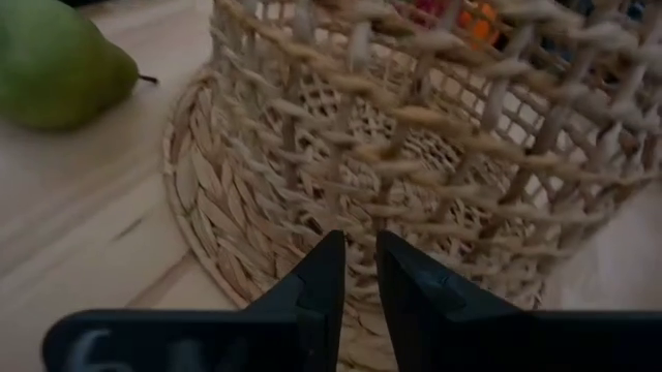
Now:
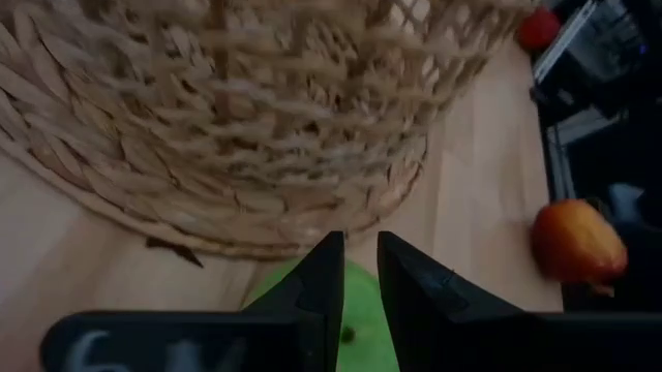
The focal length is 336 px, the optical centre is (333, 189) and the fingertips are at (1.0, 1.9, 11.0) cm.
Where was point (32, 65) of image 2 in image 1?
[226, 200]
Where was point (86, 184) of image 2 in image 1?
[249, 297]
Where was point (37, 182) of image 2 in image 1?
[217, 291]
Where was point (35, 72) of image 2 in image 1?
[227, 206]
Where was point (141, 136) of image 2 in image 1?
[290, 258]
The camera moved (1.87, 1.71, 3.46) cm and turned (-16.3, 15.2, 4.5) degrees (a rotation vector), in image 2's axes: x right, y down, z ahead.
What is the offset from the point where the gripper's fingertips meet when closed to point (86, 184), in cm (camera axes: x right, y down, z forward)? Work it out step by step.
Same point in image 1: (249, 297)
Lens distortion: small
Corrected for the turn = (249, 297) rotated by (16.3, -15.2, -4.5) degrees = (158, 213)
Parallax in x = 158 - 86 = 72 px
Pixels from centre = 158 - 333 = -175 px
Depth = (focal length * move right - pixels from centre * move ahead) / parallax = (336 * 1.87 - (-175) * 3.46) / 72 = (628.32 - (-605.5)) / 72 = 1233.82 / 72 = 17.1 cm
Right of the camera = (x - centre x) * depth / focal length = (86 - 333) * 17.1 / 336 = -12.6 cm
Down from the camera = (y - centre y) * depth / focal length = (184 - 189) * 17.1 / 336 = -0.3 cm
From the fingertips = (right, down, depth) - fingertips = (-12.6, -0.3, 17.1) - (1.0, 1.9, 11.0) = (-13.6, -2.2, 6.1) cm
If I closed now, would that point be between the fingertips? no
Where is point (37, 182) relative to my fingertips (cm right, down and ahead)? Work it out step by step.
Same point in image 1: (217, 291)
Lens distortion: small
Corrected for the turn = (217, 291) rotated by (16.3, -15.2, -4.5) degrees = (119, 212)
Parallax in x = 119 - 37 = 82 px
Pixels from centre = 119 - 333 = -214 px
Depth = (focal length * move right - pixels from centre * move ahead) / parallax = (336 * 1.87 - (-214) * 3.46) / 82 = (628.32 - (-740.44)) / 82 = 1368.76 / 82 = 16.7 cm
Right of the camera: about -14.9 cm
Down from the camera: about -0.3 cm
From the fingertips = (right, down, depth) - fingertips = (-14.9, -0.3, 16.7) - (1.0, 1.9, 11.0) = (-15.9, -2.2, 5.7) cm
If I closed now, would that point be between the fingertips? no
